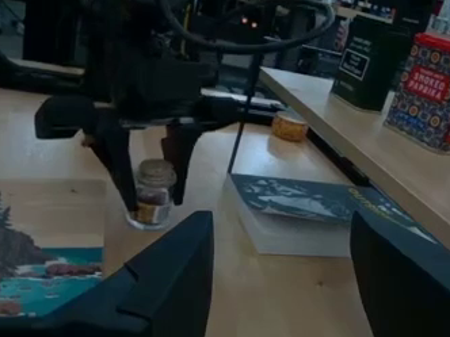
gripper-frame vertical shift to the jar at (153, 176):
Down 0.108 m.
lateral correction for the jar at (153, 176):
Left.
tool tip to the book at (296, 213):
0.361 m.
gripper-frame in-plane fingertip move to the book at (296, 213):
Right 0.046 m / down 0.166 m.
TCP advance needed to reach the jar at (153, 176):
0.278 m.
